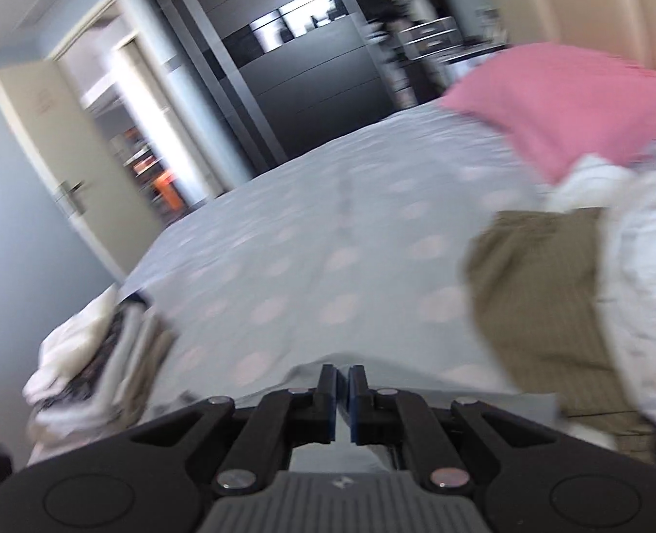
the surface at 186,262 camera range	116.0 cm
d(the surface at 593,86, the surface at 202,297)	104.4 cm
est. distance the surface at 478,530 to the surface at 264,382	53.8 cm
range the surface at 186,262 to the surface at 57,263	129.4 cm
the surface at 478,530-the surface at 593,86 closer to camera	The surface at 478,530
